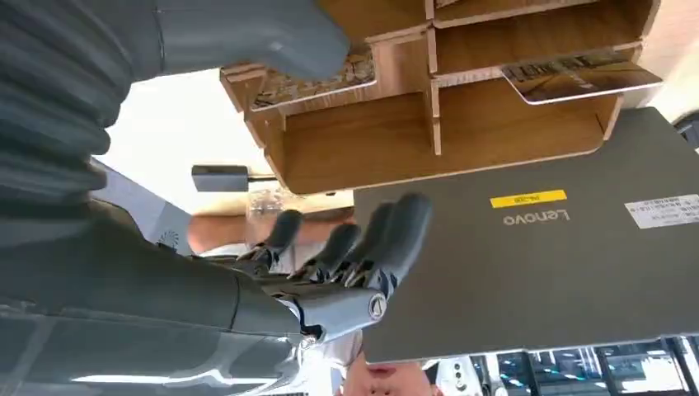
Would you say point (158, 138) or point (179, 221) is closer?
point (158, 138)

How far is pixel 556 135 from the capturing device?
212 mm

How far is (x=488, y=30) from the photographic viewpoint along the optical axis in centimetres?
18.8

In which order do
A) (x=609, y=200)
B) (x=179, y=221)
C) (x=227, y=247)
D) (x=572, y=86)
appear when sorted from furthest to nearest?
(x=179, y=221), (x=227, y=247), (x=609, y=200), (x=572, y=86)

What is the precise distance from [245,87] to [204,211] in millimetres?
448

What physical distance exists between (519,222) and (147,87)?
0.377 m

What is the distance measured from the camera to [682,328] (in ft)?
0.893

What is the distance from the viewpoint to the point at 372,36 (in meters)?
0.168

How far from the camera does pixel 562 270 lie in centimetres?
31.6

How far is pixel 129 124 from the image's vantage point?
1.224ft

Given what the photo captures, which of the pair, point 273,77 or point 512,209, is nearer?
point 273,77

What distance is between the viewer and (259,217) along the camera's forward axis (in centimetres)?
54.2

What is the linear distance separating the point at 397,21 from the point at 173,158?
0.363m

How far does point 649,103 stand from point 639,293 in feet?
0.841

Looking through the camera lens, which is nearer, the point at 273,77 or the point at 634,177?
the point at 273,77

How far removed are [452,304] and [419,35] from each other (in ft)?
0.759

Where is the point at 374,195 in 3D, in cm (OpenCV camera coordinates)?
(2.8, -0.6, 40.4)

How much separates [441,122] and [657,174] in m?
0.283

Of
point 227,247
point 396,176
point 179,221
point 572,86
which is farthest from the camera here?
point 179,221

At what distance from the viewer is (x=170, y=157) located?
1.427ft

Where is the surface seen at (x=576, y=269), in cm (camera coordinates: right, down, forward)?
(20.1, 6.1, 31.4)

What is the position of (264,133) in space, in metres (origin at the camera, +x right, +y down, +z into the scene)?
(-0.051, -0.040, 0.213)

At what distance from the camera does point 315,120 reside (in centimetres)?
24.7
